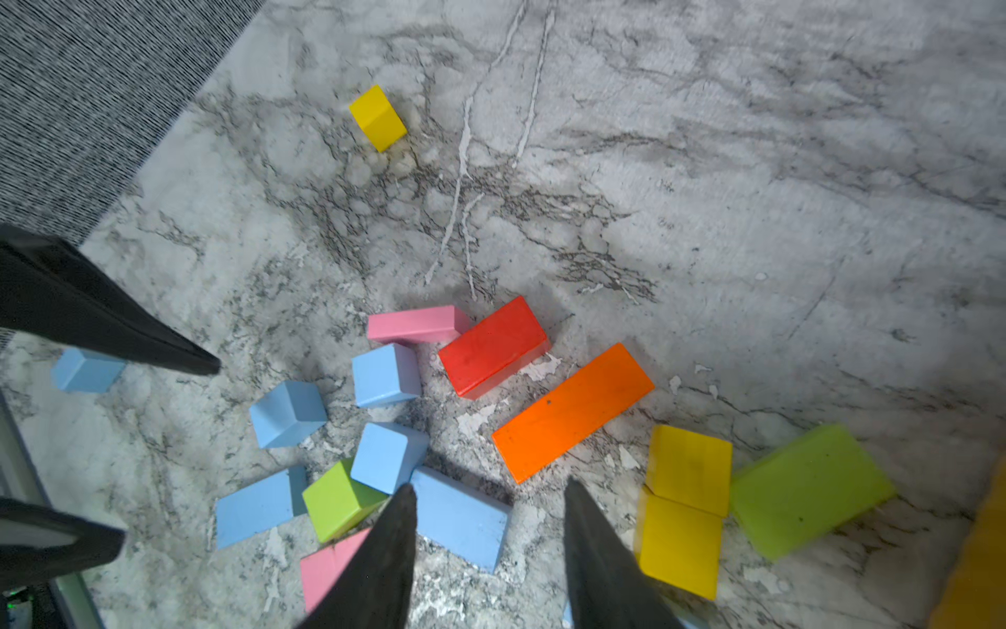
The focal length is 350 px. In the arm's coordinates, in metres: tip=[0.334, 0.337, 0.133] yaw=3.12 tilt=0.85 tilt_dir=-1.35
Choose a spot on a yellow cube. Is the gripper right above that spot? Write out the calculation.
Yellow cube: at (372, 110)
Spot straight below the gripper: (547, 474)
Error right in the image ≈ -0.128 m
Error up in the image ≈ 0.258 m
Image right, in the arm's axes = (cos(yaw), sin(yaw)) = (cos(3.12), sin(3.12)) = (-1.000, 0.022)
Image up, in the arm's axes = (-sin(yaw), cos(yaw)) = (-0.022, -1.000)
Move = error right * image right + error up * image up = -0.128 * (-1.000, 0.022) + 0.258 * (-0.022, -1.000) = (0.122, -0.261) m
Target = tip + move = (0.334, 0.337) + (0.122, -0.261) = (0.456, 0.076) m
Length of the move = sqrt(0.122^2 + (-0.261)^2) = 0.288 m
Lined up (within 0.02 m)? 0.288 >= 0.02, so no
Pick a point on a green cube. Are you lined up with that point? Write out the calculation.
Green cube: at (819, 481)
Spot straight below the gripper: (547, 474)
Error right in the image ≈ 0.125 m
Error up in the image ≈ 0.001 m
Image right, in the arm's axes = (cos(yaw), sin(yaw)) = (cos(3.12), sin(3.12)) = (-1.000, 0.022)
Image up, in the arm's axes = (-sin(yaw), cos(yaw)) = (-0.022, -1.000)
Move = error right * image right + error up * image up = 0.125 * (-1.000, 0.022) + 0.001 * (-0.022, -1.000) = (-0.125, 0.002) m
Target = tip + move = (0.334, 0.337) + (-0.125, 0.002) = (0.209, 0.339) m
Length of the move = sqrt((-0.125)^2 + 0.002^2) = 0.125 m
Lined up (within 0.02 m)? 0.125 >= 0.02, so no
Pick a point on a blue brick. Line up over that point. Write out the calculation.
Blue brick: at (385, 370)
Spot straight below the gripper: (547, 474)
Error right in the image ≈ -0.093 m
Error up in the image ≈ 0.055 m
Image right, in the arm's axes = (cos(yaw), sin(yaw)) = (cos(3.12), sin(3.12)) = (-1.000, 0.022)
Image up, in the arm's axes = (-sin(yaw), cos(yaw)) = (-0.022, -1.000)
Move = error right * image right + error up * image up = -0.093 * (-1.000, 0.022) + 0.055 * (-0.022, -1.000) = (0.092, -0.057) m
Target = tip + move = (0.334, 0.337) + (0.092, -0.057) = (0.426, 0.280) m
Length of the move = sqrt(0.092^2 + (-0.057)^2) = 0.108 m
Lined up before the move (within 0.02 m)? 0.108 >= 0.02, so no
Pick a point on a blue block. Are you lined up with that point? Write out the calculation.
Blue block: at (267, 503)
Spot straight below the gripper: (547, 474)
Error right in the image ≈ -0.184 m
Error up in the image ≈ -0.020 m
Image right, in the arm's axes = (cos(yaw), sin(yaw)) = (cos(3.12), sin(3.12)) = (-1.000, 0.022)
Image up, in the arm's axes = (-sin(yaw), cos(yaw)) = (-0.022, -1.000)
Move = error right * image right + error up * image up = -0.184 * (-1.000, 0.022) + (-0.020) * (-0.022, -1.000) = (0.184, 0.016) m
Target = tip + move = (0.334, 0.337) + (0.184, 0.016) = (0.518, 0.353) m
Length of the move = sqrt(0.184^2 + 0.016^2) = 0.185 m
Lined up (within 0.02 m)? 0.185 >= 0.02, so no
